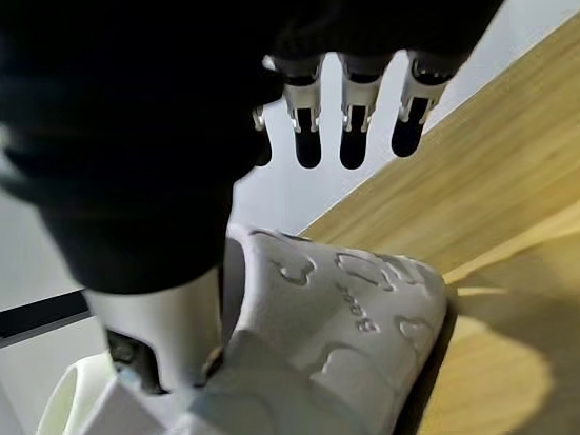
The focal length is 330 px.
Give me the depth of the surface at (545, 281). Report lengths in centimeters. 11 cm.
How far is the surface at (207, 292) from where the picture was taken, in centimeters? 7 cm.
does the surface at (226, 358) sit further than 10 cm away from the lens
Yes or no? No.
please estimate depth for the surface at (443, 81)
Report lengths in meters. 0.11 m.
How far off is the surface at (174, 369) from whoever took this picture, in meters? 0.07 m.
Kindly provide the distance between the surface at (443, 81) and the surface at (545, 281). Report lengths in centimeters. 7 cm.
